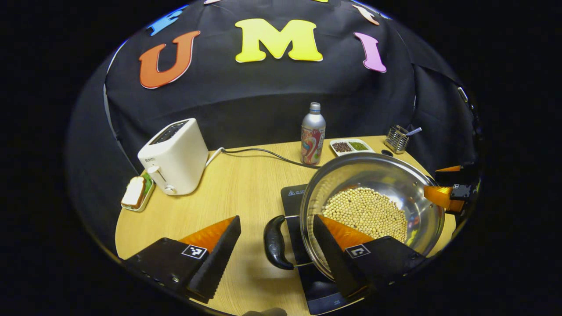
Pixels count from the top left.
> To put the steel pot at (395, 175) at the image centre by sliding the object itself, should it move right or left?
Left
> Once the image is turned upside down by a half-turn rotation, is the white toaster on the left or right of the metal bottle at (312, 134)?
Right
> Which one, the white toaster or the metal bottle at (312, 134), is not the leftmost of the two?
The metal bottle
